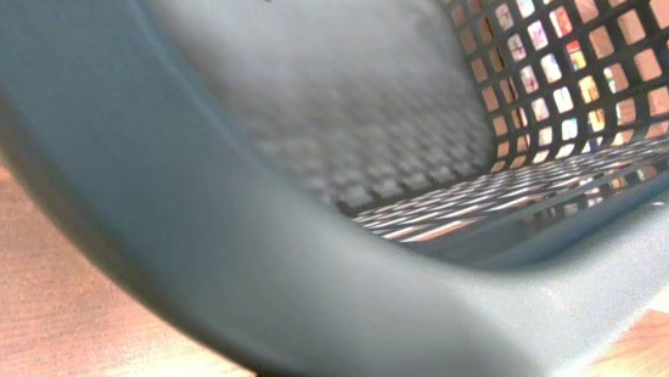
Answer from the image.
Q1. What is the depth value of the surface at (55,372)?
A1. 241 mm

Q2. From the camera's point of view, is the surface at (528,66) more than 350 mm away? Answer yes or no.
A2. yes

Q3. is the surface at (488,148) further away than 200 mm from cam
Answer yes or no.
A3. yes

Q4. When you look at this photo, can you tell me which of the two, the surface at (479,147) or the surface at (131,347), is positioned farther away from the camera that took it?
A4. the surface at (479,147)

Q5. Find the distance between the surface at (428,153) and the camera.
A5. 430 mm

Q6. Estimate depth: the surface at (27,318).
A6. 241 mm

